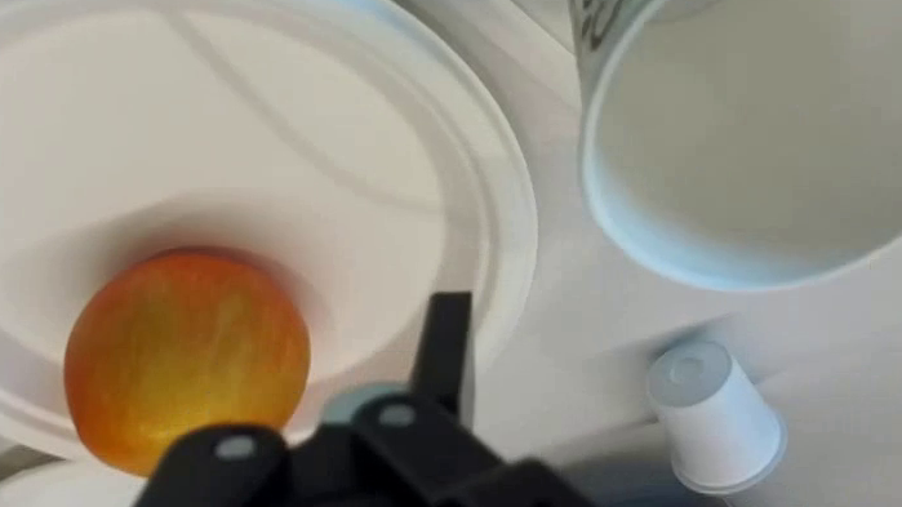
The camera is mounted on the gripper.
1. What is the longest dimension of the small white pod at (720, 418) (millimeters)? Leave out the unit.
61
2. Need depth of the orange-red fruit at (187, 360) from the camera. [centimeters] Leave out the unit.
28.8
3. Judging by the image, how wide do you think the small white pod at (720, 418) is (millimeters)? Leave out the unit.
42
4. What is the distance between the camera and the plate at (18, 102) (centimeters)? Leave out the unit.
27.8
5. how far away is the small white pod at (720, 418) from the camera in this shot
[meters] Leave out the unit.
0.366
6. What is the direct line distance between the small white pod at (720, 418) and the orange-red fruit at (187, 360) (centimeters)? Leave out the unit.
19.8
